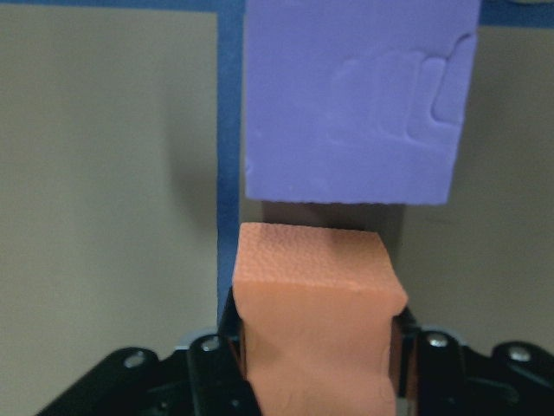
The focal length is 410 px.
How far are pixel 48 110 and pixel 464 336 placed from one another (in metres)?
0.218

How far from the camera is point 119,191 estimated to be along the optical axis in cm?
18.1

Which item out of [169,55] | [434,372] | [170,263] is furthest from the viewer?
[170,263]

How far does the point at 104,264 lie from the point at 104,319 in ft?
0.098

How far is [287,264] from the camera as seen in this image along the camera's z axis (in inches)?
5.67

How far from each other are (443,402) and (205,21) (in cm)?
15.1

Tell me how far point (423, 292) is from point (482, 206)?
0.158 ft

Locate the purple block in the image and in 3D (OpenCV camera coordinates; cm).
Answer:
(359, 100), at (2.1, -2.9, 11.0)

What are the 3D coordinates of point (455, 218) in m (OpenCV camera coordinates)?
(0.077, 0.005, 0.182)

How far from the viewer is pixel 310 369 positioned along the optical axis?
141mm

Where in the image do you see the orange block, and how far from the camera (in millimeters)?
(316, 312), 134 millimeters

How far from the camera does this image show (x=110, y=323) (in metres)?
0.201

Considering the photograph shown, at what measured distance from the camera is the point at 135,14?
0.160 meters

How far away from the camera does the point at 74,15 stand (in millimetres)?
160

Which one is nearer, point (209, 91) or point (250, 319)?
point (250, 319)

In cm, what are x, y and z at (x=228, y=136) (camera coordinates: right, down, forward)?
(-2.4, -3.0, 17.3)

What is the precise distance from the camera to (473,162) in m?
0.174

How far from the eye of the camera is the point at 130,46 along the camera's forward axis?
16.3 centimetres

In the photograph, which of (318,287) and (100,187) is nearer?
(318,287)
